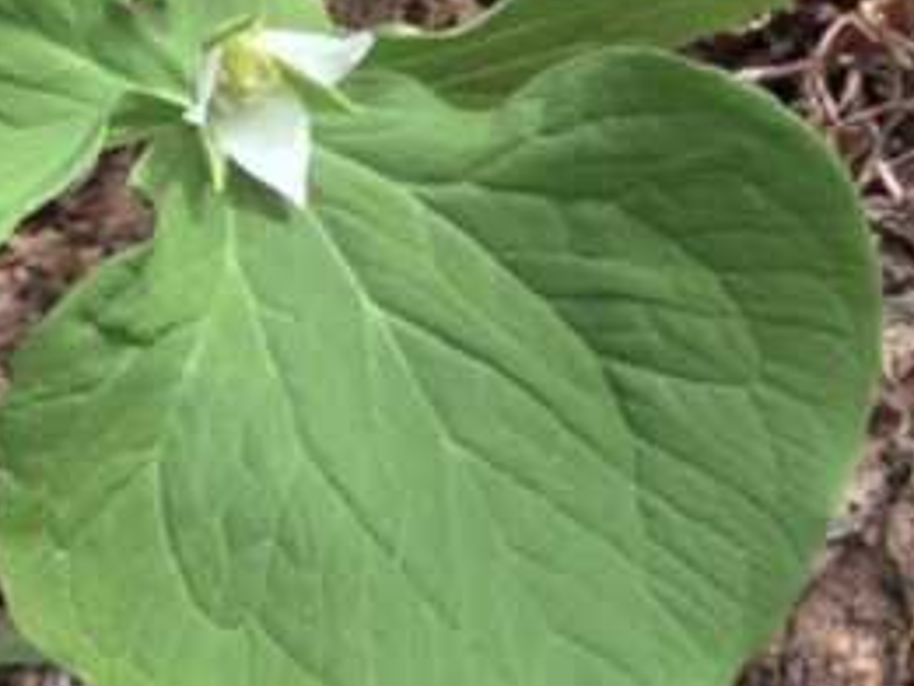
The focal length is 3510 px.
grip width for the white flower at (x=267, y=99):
3 cm
